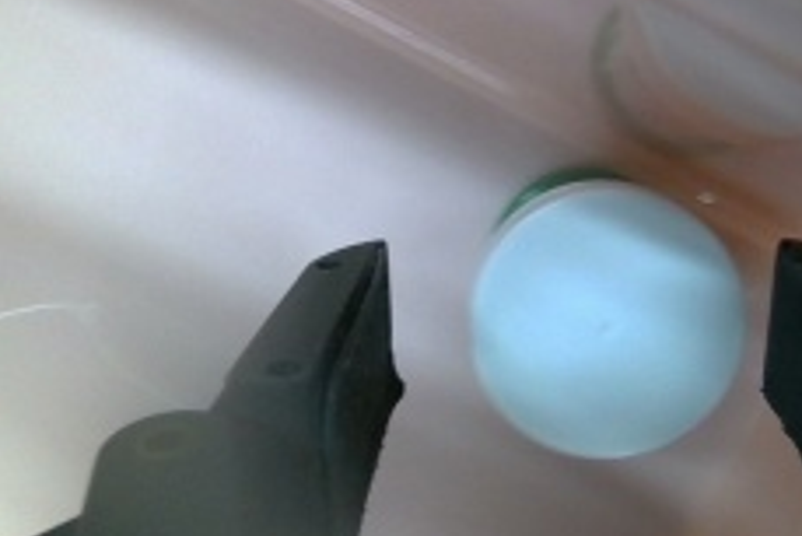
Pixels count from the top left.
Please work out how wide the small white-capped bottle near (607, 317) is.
1.5 in
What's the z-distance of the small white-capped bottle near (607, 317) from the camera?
4.2 in
